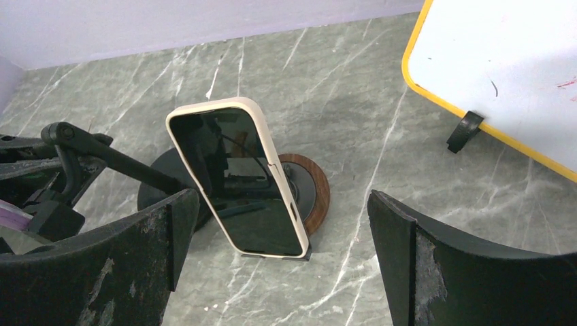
Which side of the frame must the round wooden stand @ (x=314, y=187) be shifted toward so it is in line with the gripper?
left
To back off from the cream-cased phone @ (x=235, y=180), should the gripper slide right or left?
right
